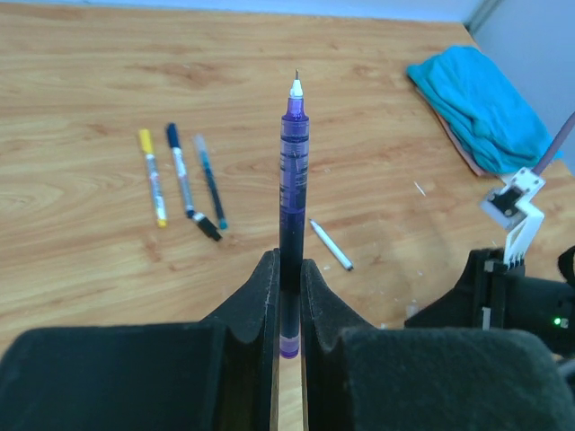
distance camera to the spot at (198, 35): 22.6in
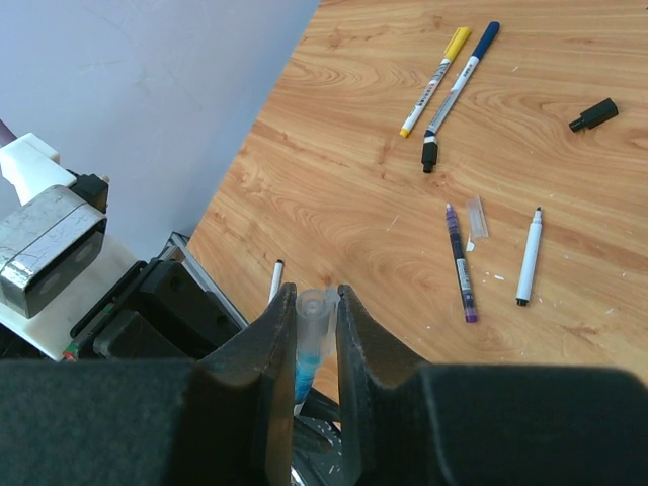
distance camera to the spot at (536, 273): 12.8in
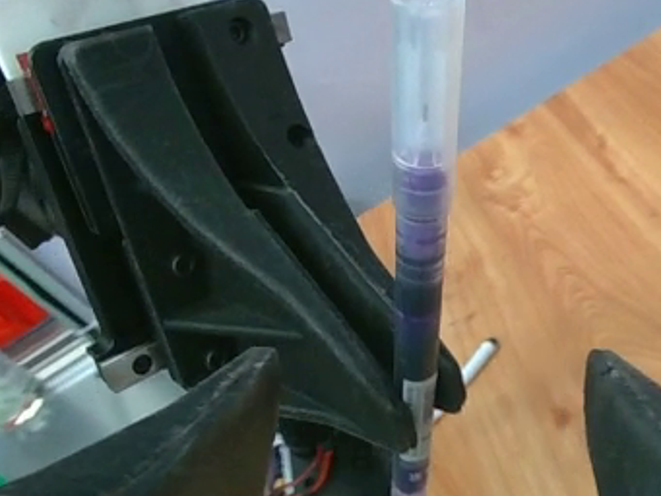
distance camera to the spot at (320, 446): 22.4in
